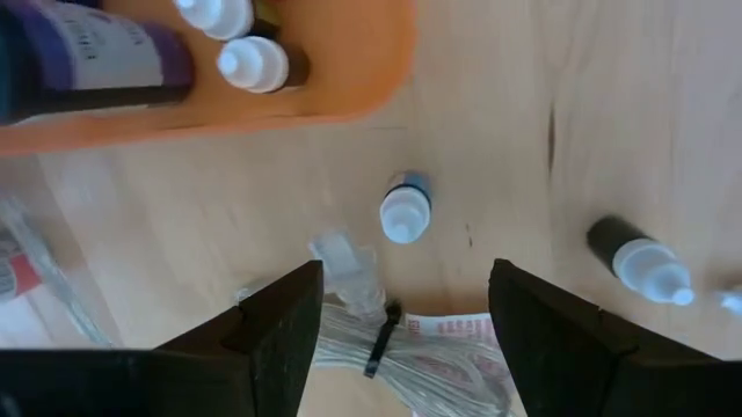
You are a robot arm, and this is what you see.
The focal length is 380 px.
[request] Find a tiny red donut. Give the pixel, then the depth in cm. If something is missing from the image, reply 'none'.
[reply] none
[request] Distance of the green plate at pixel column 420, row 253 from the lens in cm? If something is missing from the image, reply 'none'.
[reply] none
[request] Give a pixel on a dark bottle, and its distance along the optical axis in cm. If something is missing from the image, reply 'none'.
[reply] column 640, row 260, 12.9 cm
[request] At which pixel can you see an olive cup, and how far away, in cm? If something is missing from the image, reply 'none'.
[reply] none
